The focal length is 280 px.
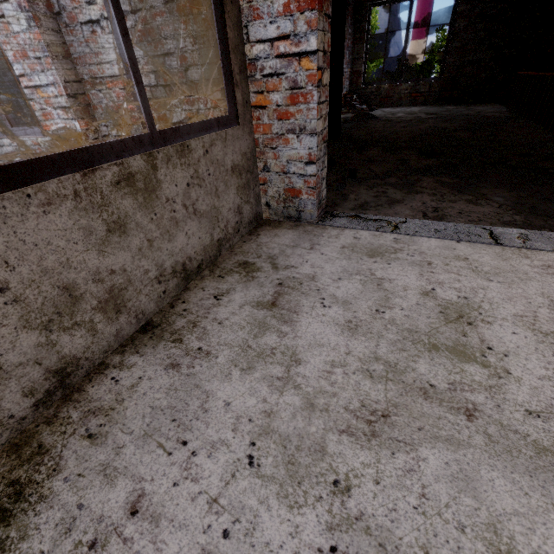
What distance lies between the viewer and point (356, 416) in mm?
1028

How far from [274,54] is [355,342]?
1908mm

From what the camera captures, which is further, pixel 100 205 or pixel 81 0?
pixel 81 0

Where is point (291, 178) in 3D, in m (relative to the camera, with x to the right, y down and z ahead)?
(0.12, -0.81, 2.28)

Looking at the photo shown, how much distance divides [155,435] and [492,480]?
44.0 inches

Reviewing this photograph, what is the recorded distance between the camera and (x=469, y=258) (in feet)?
5.97

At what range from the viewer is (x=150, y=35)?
83.1 inches

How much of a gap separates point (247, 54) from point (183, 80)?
0.61m

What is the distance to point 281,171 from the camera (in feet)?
7.47

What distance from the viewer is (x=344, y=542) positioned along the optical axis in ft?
2.47

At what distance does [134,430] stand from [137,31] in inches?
109

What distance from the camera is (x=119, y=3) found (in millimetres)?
1136

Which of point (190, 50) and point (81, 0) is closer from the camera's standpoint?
point (190, 50)

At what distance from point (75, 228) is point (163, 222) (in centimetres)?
46

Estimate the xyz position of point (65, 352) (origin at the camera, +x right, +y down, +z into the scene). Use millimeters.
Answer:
(-898, 321, 1175)

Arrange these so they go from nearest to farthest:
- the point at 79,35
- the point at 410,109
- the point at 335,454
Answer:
the point at 335,454, the point at 79,35, the point at 410,109

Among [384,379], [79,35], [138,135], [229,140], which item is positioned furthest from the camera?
[79,35]

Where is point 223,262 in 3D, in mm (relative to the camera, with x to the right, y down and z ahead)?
(-385, -103, 2004)

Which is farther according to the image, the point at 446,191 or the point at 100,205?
the point at 446,191

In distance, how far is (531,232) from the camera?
6.61 feet

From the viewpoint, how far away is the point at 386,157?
4.14 meters

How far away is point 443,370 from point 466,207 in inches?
75.4

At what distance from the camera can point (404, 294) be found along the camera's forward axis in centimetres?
157
